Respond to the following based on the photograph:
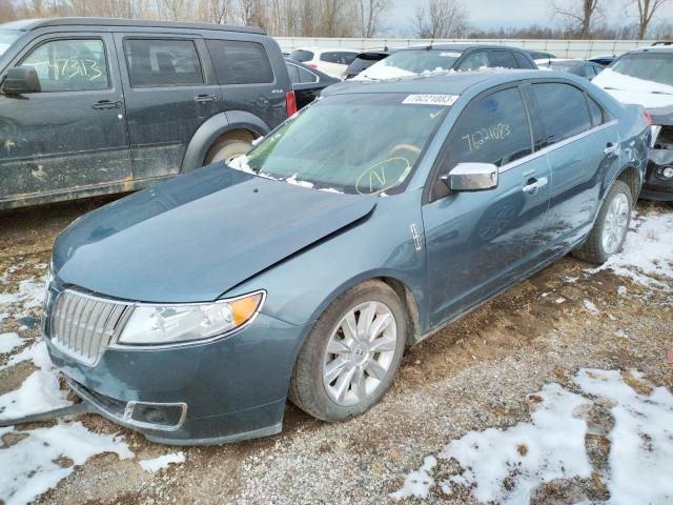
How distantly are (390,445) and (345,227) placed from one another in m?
1.08

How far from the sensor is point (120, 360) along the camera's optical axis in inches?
79.5

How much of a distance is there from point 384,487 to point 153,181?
13.8 ft

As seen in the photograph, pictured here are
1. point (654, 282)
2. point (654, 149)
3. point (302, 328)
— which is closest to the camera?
point (302, 328)

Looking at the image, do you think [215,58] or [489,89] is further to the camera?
[215,58]

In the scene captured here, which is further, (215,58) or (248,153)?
(215,58)

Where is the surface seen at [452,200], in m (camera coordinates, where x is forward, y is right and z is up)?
(2.73, 0.65, 0.29)

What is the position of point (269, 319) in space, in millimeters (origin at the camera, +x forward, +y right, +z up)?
(2059, -281, -281)

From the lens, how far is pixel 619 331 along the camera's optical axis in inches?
133

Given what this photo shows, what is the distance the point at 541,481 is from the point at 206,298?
1.66 meters

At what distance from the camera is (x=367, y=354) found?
2502mm

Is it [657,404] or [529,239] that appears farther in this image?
[529,239]

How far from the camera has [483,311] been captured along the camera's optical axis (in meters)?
3.64

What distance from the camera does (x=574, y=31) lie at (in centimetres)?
3575

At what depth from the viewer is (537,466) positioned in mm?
2229

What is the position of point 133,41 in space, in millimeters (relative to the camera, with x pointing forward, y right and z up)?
(5066, -2110, 2186)

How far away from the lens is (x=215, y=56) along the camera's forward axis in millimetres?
5621

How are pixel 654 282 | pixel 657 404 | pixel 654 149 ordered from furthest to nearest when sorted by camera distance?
pixel 654 149 > pixel 654 282 > pixel 657 404

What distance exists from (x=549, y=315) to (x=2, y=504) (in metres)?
3.39

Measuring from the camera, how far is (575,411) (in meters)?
2.57

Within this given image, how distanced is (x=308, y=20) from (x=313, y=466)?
41200 millimetres

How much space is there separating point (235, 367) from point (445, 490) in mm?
1054

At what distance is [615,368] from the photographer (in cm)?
296
